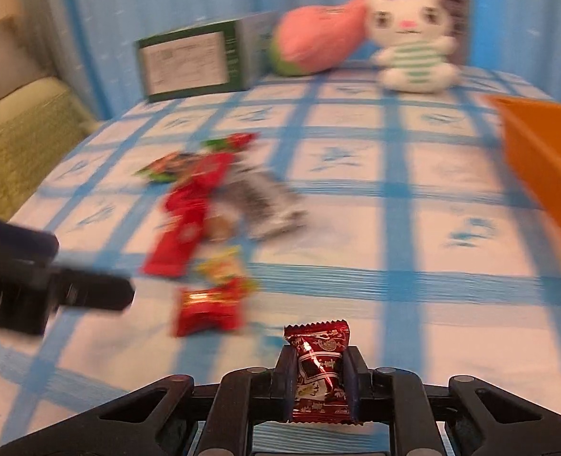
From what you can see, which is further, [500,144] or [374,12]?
[374,12]

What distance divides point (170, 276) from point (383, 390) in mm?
199

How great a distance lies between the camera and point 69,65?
1.180m

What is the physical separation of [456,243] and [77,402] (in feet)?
0.928

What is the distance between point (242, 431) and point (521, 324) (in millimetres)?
193

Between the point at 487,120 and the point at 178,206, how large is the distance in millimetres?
396

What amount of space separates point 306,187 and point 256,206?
6.5 cm

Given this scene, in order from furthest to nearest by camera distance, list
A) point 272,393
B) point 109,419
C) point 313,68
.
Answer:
point 313,68 > point 272,393 > point 109,419

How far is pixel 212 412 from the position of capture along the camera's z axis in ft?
0.228

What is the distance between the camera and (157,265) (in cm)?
25.1

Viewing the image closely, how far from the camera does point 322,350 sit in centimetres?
13.6

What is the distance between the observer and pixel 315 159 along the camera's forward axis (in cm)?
35.6

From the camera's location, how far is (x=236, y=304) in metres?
0.207

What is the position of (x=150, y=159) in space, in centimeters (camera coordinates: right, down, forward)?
(-16.1, -8.7, 41.6)

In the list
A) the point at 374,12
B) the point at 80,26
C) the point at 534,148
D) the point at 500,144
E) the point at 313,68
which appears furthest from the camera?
the point at 80,26

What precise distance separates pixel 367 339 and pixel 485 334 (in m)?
0.072

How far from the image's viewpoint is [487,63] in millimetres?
661

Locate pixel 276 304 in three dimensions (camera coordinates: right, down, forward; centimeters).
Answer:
(-0.3, 4.7, 22.0)

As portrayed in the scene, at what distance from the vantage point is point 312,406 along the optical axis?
0.121m

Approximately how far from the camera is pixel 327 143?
38.0 centimetres

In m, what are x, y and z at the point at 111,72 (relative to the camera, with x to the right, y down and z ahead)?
(-0.660, -0.614, 1.180)
